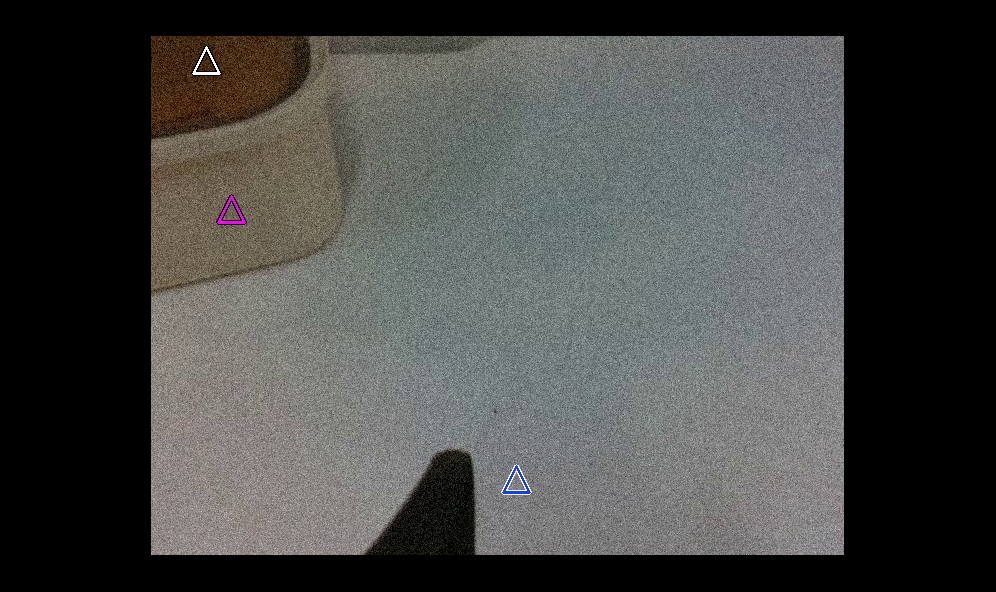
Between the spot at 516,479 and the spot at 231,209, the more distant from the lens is the spot at 231,209.
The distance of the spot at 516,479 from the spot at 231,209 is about 254 mm.
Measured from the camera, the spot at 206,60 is 408 mm away.
